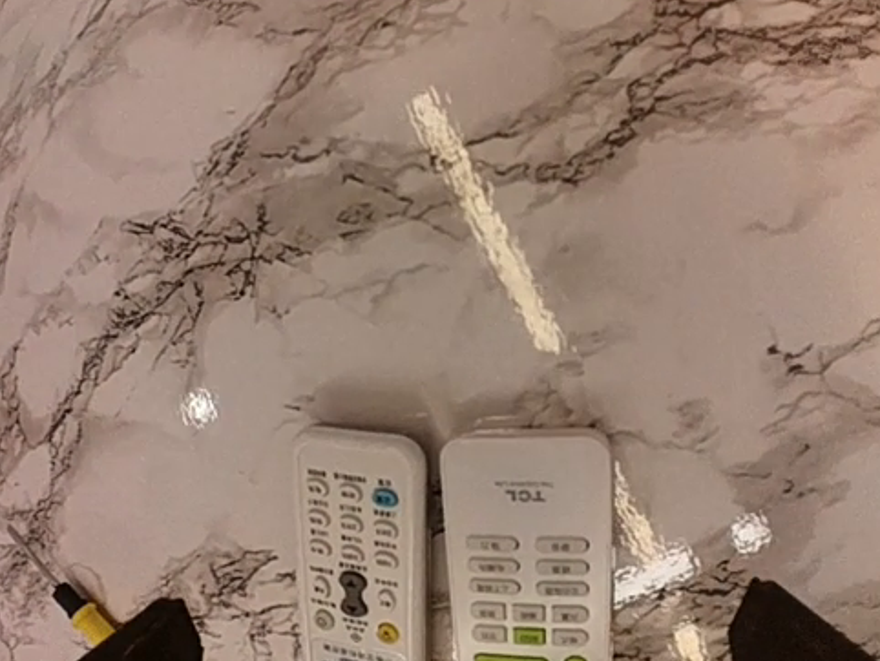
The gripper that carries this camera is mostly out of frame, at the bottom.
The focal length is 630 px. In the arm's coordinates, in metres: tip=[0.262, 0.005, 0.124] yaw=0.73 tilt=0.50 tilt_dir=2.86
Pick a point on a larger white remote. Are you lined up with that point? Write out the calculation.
Larger white remote: at (526, 495)
Going straight down, the gripper lands at: (551, 468)
Error right in the picture ≈ -0.008 m
Error up in the picture ≈ -0.009 m
Picture right, in the arm's axes = (cos(yaw), sin(yaw)) = (cos(0.73), sin(0.73)) = (0.745, 0.667)
Picture up, in the arm's axes = (-sin(yaw), cos(yaw)) = (-0.667, 0.745)
Move = error right * picture right + error up * picture up = -0.008 * (0.745, 0.667) + (-0.009) * (-0.667, 0.745) = (0.000, -0.012) m
Target = tip + move = (0.262, 0.005) + (0.000, -0.012) = (0.262, -0.007) m
Distance to move = sqrt(0.000^2 + (-0.012)^2) = 0.012 m
Lined up (within 0.02 m)? 0.012 < 0.02, so yes
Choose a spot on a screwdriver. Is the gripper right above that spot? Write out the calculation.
Screwdriver: at (84, 614)
Going straight down, the gripper lands at: (551, 468)
Error right in the picture ≈ -0.233 m
Error up in the picture ≈ -0.108 m
Picture right, in the arm's axes = (cos(yaw), sin(yaw)) = (cos(0.73), sin(0.73)) = (0.745, 0.667)
Picture up, in the arm's axes = (-sin(yaw), cos(yaw)) = (-0.667, 0.745)
Move = error right * picture right + error up * picture up = -0.233 * (0.745, 0.667) + (-0.108) * (-0.667, 0.745) = (-0.102, -0.236) m
Target = tip + move = (0.262, 0.005) + (-0.102, -0.236) = (0.160, -0.231) m
Distance to move = sqrt((-0.102)^2 + (-0.236)^2) = 0.257 m
Lined up (within 0.02 m)? 0.257 >= 0.02, so no
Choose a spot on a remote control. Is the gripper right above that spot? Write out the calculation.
Remote control: at (360, 479)
Going straight down, the gripper lands at: (551, 468)
Error right in the picture ≈ -0.061 m
Error up in the picture ≈ -0.006 m
Picture right, in the arm's axes = (cos(yaw), sin(yaw)) = (cos(0.73), sin(0.73)) = (0.745, 0.667)
Picture up, in the arm's axes = (-sin(yaw), cos(yaw)) = (-0.667, 0.745)
Move = error right * picture right + error up * picture up = -0.061 * (0.745, 0.667) + (-0.006) * (-0.667, 0.745) = (-0.041, -0.045) m
Target = tip + move = (0.262, 0.005) + (-0.041, -0.045) = (0.221, -0.040) m
Distance to move = sqrt((-0.041)^2 + (-0.045)^2) = 0.061 m
Lined up (within 0.02 m)? 0.061 >= 0.02, so no
